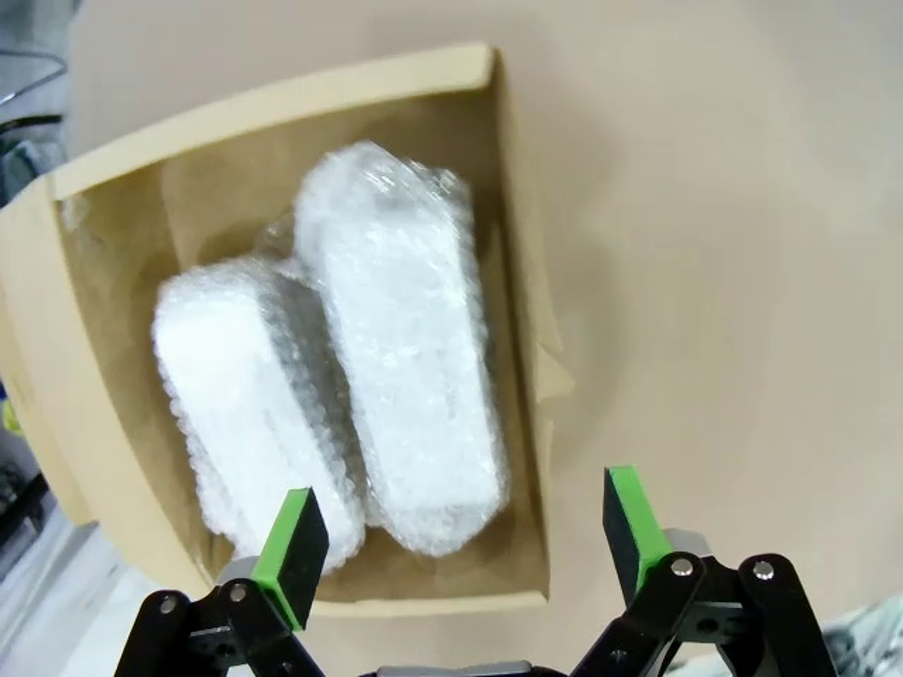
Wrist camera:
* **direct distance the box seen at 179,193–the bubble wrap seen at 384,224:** 145 mm.
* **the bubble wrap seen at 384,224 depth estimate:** 173 mm.
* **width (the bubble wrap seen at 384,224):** 55 mm.
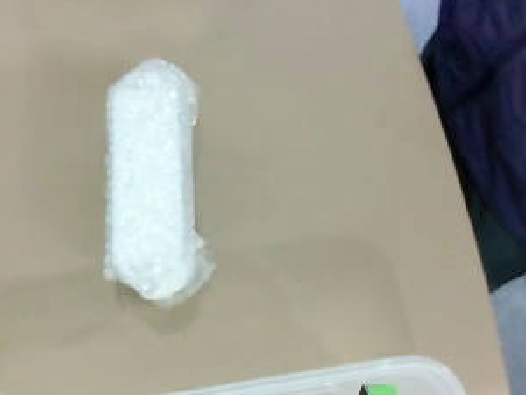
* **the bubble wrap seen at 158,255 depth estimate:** 411 mm.
